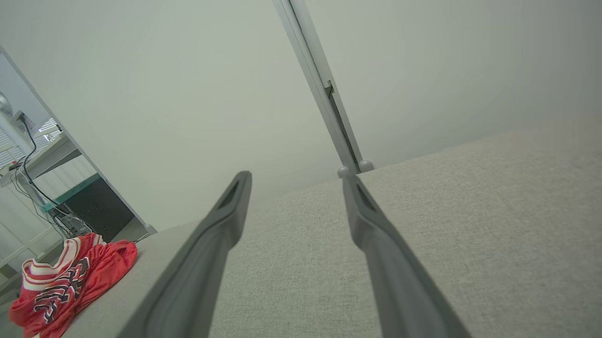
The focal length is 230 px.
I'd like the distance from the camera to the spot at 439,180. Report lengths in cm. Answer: 30.9 centimetres.
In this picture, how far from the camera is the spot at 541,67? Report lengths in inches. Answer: 19.3 inches.
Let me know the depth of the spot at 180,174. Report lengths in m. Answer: 0.883 metres.
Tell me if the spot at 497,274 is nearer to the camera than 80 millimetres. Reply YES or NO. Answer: NO.
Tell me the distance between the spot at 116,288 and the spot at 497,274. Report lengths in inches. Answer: 23.2 inches.
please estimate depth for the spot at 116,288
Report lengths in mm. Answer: 425 millimetres.
